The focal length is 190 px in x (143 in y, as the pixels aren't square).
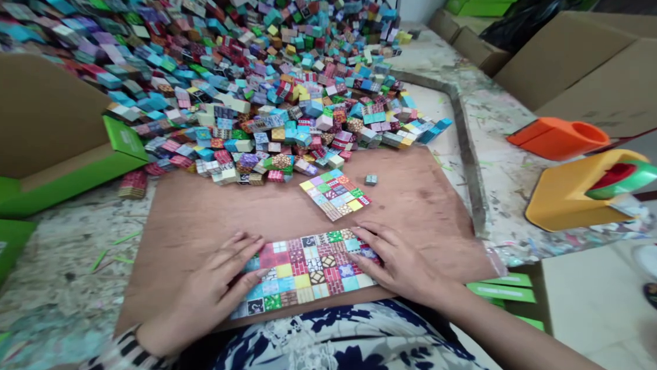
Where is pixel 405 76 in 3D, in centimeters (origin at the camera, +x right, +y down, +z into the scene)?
(21.8, -40.4, 53.6)

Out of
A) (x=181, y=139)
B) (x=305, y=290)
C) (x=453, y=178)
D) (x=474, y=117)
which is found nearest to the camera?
(x=305, y=290)

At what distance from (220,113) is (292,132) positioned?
4.49 inches

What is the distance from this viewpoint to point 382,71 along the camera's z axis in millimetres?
564

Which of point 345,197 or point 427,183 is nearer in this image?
point 345,197

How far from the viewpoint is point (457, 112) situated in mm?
473

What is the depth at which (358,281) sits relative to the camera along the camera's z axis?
0.243m

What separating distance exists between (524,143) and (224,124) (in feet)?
2.070

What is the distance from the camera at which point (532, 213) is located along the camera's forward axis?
0.340 metres

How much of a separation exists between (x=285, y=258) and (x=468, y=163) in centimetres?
41.6

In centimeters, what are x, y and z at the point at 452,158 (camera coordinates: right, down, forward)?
(27.0, -7.4, 40.7)

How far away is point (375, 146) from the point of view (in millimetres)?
390

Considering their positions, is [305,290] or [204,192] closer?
[305,290]

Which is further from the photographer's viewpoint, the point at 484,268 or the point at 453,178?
the point at 453,178

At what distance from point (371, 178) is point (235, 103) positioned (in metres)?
0.277

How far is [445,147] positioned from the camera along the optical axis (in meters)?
0.423

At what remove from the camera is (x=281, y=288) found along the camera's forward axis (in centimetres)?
23.3

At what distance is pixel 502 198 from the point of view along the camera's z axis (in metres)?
0.359

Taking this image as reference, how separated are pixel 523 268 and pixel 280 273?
808 millimetres

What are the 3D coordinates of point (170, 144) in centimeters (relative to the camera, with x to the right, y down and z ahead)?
(-25.3, -8.6, 30.0)

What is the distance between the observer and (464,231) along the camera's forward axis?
12.37 inches

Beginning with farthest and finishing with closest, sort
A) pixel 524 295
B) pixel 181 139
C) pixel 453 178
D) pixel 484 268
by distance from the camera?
pixel 524 295 > pixel 453 178 > pixel 181 139 > pixel 484 268

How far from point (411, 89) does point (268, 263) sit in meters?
0.673
